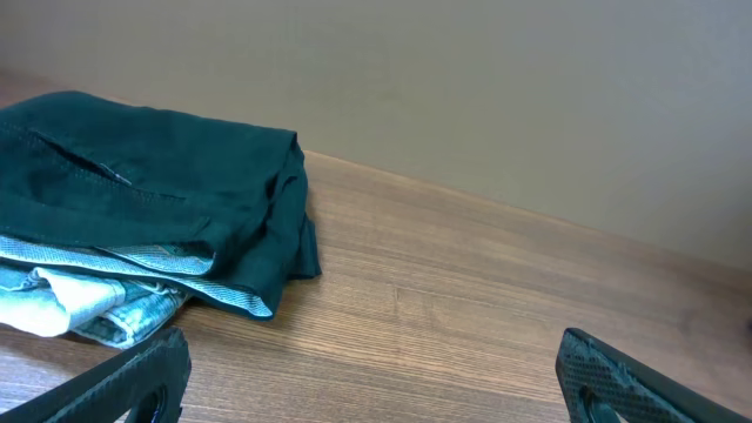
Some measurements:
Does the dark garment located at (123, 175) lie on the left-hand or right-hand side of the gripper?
left

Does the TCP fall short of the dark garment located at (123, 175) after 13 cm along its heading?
yes

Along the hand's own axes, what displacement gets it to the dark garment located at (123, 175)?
left: 20.4 cm; down: 3.5 cm; forward: 21.6 cm

